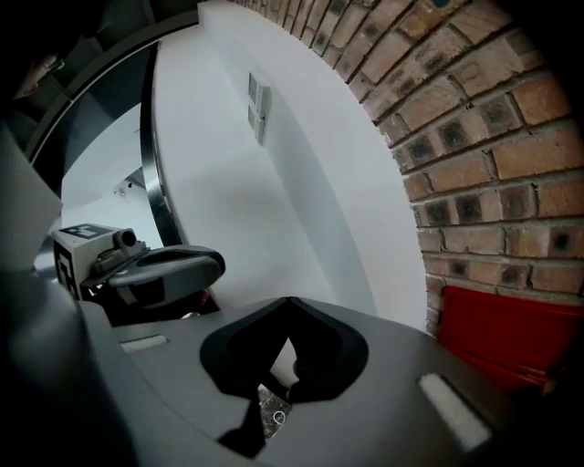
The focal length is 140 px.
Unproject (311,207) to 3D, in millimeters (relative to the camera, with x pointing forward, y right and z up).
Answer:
(279, 43, 48)

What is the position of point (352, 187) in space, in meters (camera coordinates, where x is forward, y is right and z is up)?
(0.202, 0.098, 0.068)

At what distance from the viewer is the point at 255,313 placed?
0.08 metres

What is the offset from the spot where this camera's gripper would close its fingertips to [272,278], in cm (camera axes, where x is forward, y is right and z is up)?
(25.9, -4.3, -7.9)

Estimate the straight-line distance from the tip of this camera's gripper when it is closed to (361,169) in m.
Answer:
0.23

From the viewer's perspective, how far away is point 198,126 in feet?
1.05

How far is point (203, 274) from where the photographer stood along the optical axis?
0.328 ft

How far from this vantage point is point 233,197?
347 mm

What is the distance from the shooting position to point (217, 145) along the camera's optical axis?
1.102 feet

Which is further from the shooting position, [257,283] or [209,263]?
[257,283]

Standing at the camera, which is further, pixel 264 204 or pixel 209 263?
pixel 264 204

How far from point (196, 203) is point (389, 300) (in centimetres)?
50.2

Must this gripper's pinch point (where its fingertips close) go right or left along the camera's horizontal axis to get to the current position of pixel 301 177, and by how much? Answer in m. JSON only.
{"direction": "right", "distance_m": 0.028}

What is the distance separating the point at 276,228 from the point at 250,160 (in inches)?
8.22

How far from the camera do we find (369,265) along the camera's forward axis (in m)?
0.21

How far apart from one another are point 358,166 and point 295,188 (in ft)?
0.48

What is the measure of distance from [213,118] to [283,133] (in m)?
0.30

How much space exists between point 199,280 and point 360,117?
0.37 m

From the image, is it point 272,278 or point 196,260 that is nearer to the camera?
point 196,260

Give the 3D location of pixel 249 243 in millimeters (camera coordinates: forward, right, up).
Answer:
(355, -108, -33)

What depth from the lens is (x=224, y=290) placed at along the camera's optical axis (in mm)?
335

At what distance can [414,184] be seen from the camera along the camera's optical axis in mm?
213

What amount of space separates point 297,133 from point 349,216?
0.517 ft

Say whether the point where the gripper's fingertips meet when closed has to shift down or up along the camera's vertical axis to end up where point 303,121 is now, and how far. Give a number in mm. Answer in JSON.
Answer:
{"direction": "up", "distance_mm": 225}

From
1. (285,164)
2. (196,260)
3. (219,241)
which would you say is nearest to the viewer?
(196,260)

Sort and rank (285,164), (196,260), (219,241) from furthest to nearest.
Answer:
(219,241) → (285,164) → (196,260)

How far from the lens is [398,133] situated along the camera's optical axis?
19.2 centimetres
